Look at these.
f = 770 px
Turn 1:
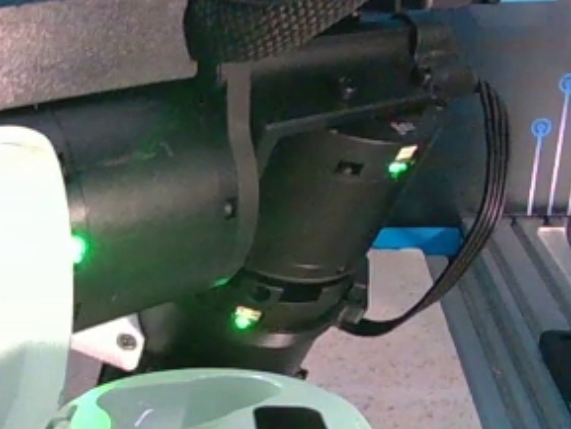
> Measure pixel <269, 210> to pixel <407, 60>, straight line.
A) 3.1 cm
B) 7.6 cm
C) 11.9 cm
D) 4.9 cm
D)
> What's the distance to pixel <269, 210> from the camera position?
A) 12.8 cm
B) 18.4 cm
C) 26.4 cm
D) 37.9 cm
B)
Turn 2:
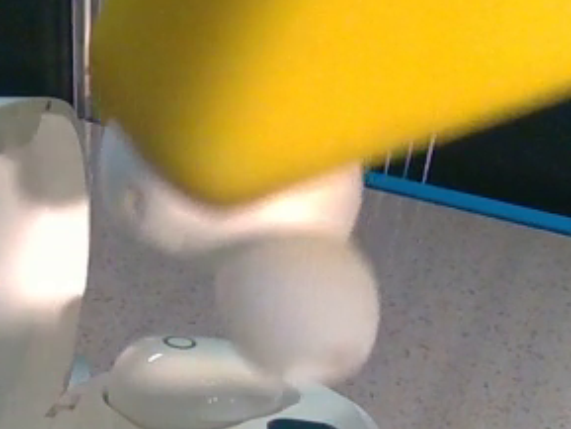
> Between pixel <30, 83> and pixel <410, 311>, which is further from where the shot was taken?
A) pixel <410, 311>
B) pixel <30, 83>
B)
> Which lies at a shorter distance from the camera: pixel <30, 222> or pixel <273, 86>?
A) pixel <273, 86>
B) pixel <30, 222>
A)
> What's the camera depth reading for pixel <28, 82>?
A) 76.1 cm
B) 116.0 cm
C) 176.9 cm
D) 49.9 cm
A)
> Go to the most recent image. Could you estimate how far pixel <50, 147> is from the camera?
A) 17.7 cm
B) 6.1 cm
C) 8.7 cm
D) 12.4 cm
C)
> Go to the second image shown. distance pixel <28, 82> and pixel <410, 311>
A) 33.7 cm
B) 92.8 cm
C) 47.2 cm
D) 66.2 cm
C)
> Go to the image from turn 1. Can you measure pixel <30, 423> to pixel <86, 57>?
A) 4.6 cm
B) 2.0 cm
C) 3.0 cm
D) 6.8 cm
D)
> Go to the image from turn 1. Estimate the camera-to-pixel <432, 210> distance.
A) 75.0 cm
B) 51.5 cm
A)
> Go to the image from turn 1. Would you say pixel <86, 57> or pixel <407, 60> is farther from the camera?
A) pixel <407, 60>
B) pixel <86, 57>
A)
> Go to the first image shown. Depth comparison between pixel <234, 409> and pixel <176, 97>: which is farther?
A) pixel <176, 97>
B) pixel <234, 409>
A)
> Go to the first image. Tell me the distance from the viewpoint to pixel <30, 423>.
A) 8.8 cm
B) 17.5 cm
A)
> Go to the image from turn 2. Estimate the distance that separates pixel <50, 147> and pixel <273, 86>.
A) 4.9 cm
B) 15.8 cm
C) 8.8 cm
A)
